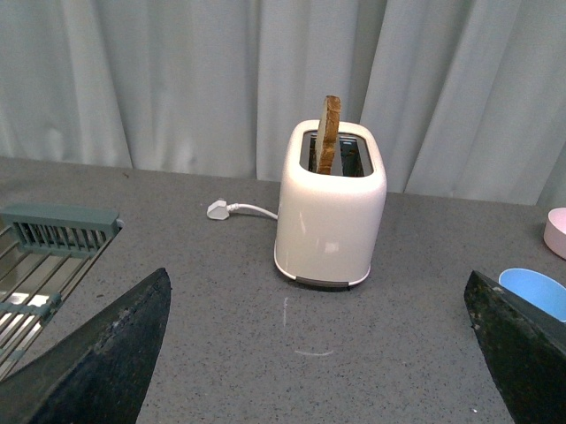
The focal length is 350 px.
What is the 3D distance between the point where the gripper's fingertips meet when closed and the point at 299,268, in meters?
0.366

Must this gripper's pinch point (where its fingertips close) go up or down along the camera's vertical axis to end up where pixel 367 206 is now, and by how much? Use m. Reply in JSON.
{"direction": "up", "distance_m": 0.031}

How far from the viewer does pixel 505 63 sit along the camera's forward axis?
1.902 feet

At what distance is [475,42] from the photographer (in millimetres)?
552

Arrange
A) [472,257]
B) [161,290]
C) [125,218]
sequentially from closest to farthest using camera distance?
[161,290] < [472,257] < [125,218]

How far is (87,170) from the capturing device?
0.741 metres

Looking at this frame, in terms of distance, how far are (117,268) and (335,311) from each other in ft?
1.023

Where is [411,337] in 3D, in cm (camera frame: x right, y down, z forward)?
(15.8, 14.7, 42.9)

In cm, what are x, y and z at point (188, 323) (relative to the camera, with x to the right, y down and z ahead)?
(-11.4, 12.9, 42.7)

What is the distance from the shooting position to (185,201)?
2.156 feet

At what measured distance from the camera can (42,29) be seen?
0.622 m

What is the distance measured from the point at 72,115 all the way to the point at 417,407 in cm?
77.7

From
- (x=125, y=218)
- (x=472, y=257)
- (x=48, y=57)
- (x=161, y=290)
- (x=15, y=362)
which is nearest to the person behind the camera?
(x=161, y=290)

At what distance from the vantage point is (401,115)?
25.40 inches

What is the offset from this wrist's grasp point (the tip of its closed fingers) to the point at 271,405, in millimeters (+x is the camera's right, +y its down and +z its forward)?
(-22, 170, 250)

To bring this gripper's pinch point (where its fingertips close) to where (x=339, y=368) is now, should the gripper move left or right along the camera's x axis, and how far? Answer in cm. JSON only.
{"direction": "right", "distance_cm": 5.2}

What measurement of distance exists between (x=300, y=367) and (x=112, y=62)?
61.7cm

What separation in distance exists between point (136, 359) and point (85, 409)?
17 mm

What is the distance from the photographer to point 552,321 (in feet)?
0.252

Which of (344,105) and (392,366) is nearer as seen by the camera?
(392,366)

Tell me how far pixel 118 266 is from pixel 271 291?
0.737 ft

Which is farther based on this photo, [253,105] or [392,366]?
[253,105]

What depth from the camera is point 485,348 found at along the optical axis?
0.089 meters

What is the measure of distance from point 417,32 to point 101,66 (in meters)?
0.551

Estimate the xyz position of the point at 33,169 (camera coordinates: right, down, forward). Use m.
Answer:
(-0.526, -0.102, 0.737)

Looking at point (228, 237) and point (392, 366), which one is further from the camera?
point (228, 237)

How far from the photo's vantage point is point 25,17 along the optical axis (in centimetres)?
60.9
